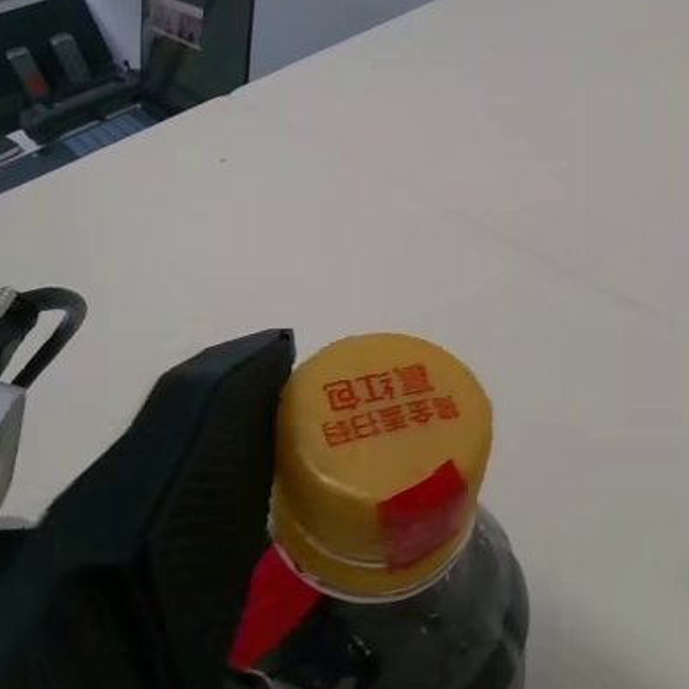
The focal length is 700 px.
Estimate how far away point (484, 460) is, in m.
0.094
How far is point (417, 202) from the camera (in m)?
0.423
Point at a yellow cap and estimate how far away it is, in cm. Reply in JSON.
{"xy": [384, 417], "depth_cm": 9.2}
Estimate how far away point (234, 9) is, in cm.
84.6
